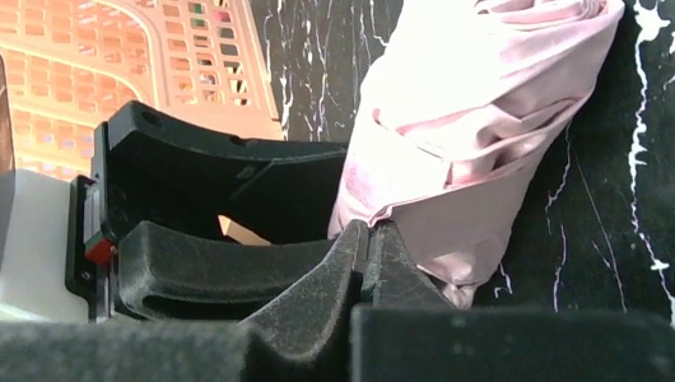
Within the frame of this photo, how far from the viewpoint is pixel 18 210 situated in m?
0.152

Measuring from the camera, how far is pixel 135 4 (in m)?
0.464

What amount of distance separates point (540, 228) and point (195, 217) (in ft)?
0.399

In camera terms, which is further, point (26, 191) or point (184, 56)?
point (184, 56)

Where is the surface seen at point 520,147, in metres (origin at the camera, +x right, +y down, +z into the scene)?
(0.053, -0.013, 0.154)

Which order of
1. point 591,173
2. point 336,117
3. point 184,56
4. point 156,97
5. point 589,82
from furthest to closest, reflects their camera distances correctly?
point 184,56
point 156,97
point 336,117
point 591,173
point 589,82

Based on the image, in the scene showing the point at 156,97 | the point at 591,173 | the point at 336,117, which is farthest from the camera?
the point at 156,97

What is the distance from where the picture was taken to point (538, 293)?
192 millimetres

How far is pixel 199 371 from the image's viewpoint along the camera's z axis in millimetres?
33

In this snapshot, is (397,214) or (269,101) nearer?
(397,214)

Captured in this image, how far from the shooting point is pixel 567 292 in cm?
17.9

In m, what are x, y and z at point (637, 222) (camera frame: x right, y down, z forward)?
(0.088, 0.009, 0.153)

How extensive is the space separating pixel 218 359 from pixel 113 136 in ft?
0.562

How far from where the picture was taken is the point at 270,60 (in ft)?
1.506

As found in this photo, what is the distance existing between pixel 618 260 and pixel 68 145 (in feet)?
2.008

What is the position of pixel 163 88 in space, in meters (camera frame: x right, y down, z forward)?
(-0.128, -0.077, 0.424)

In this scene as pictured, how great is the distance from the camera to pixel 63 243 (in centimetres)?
16.0

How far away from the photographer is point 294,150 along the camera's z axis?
0.693 feet

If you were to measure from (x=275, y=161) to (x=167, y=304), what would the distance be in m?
0.078

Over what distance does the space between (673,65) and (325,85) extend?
0.242 m

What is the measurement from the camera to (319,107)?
0.369m

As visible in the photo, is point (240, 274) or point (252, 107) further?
point (252, 107)

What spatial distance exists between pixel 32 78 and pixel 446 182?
1.793 feet
